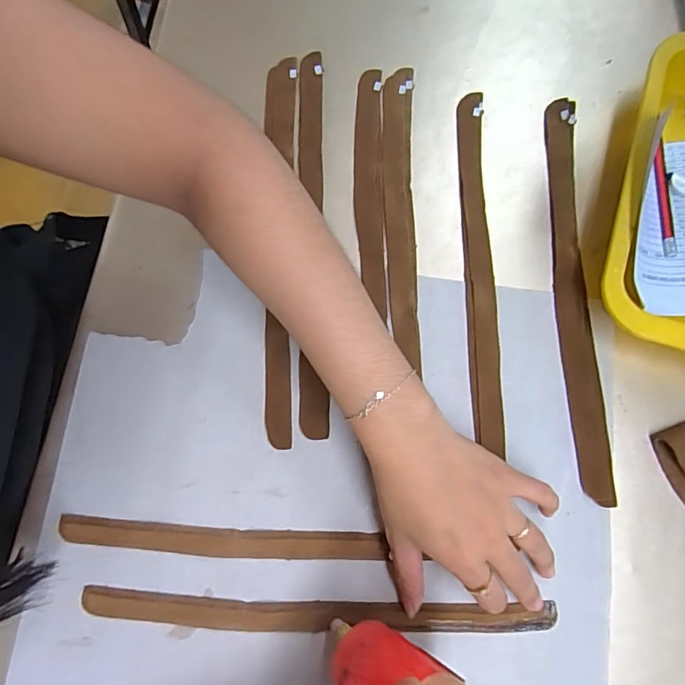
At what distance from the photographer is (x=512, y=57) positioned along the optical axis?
39.9 centimetres

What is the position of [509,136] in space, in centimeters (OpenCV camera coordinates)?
(14.2, -17.5, 38.7)

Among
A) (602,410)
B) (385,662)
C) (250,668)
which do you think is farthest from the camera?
(602,410)

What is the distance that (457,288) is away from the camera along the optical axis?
0.362 meters

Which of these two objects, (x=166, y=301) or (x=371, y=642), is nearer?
(x=371, y=642)

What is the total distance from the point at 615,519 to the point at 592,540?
0.024 m

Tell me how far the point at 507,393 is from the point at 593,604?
0.155 meters

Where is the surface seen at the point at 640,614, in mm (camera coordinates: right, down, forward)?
(208, 190, 318)

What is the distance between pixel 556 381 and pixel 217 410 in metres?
0.258

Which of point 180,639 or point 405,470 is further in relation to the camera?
point 180,639

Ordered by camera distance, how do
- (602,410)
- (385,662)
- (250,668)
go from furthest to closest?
(602,410) → (250,668) → (385,662)

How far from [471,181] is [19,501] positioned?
0.421 metres

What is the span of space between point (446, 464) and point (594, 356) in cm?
16.7

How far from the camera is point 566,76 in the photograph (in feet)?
1.301

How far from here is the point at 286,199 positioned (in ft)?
0.860

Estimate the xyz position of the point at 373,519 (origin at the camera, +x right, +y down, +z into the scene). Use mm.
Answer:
(22, 128, 329)

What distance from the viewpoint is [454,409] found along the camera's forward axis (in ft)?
1.128

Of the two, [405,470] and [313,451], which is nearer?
[405,470]

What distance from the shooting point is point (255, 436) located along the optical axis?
0.338 m

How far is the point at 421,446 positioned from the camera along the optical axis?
275 mm

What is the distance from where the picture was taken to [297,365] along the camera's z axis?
0.342m

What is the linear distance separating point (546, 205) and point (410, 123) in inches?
5.32

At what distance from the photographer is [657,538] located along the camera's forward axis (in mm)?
329
